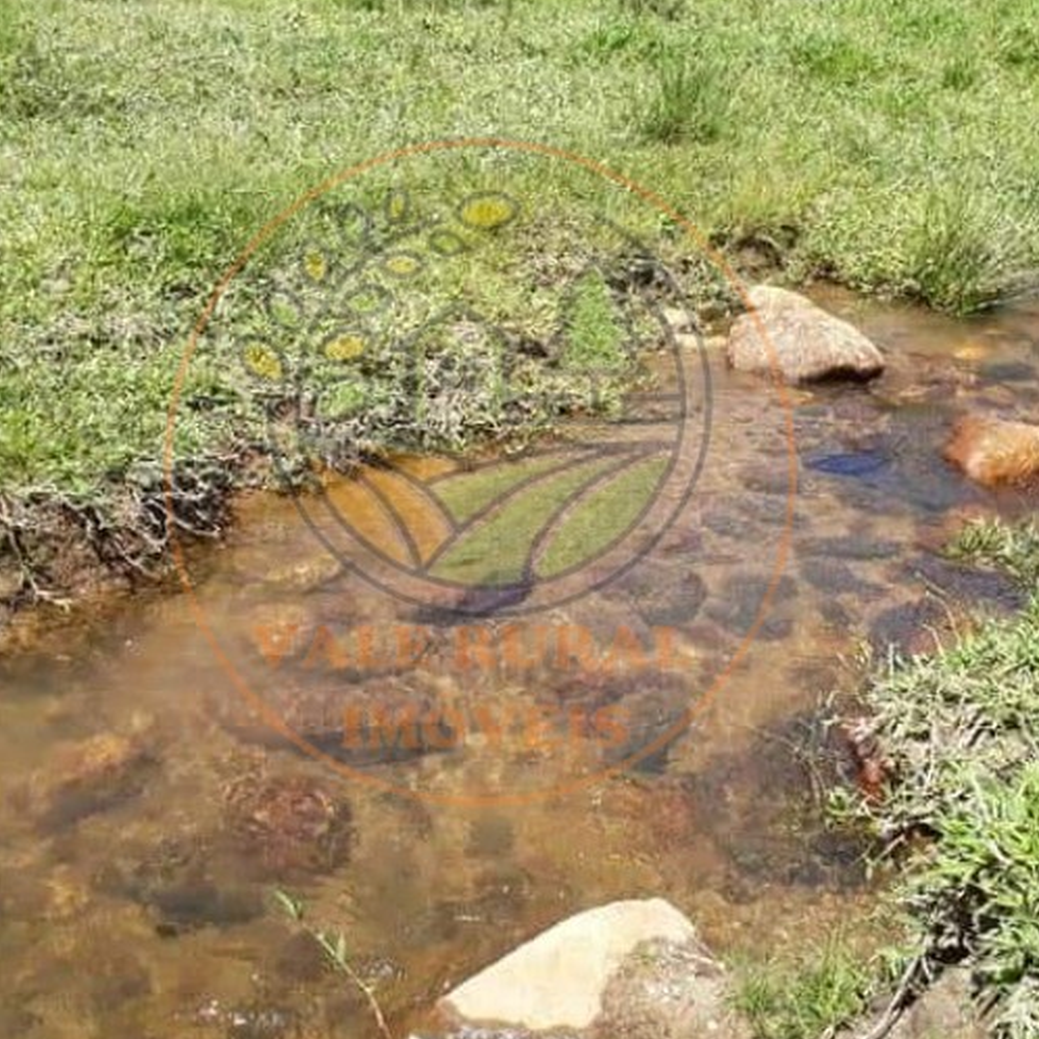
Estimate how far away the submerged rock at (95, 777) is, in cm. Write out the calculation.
Endpoints: (29, 803), (146, 745)
True span ≈ 37.0 cm
Span in the image = √((146 - 29)² + (803 - 745)²) = 131 px
Focal length ≈ 1340 px
Depth = focal length · true span / span in the image = 1340 · 37.0 / 131 = 378.5 cm
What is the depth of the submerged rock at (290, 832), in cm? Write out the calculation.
Endpoints: (229, 819), (351, 819)
True span ≈ 33.8 cm
Span in the image = 351 - 229 = 122 px
Depth = focal length · true span / span in the image = 1340 · 33.8 / 122 = 371.2 cm
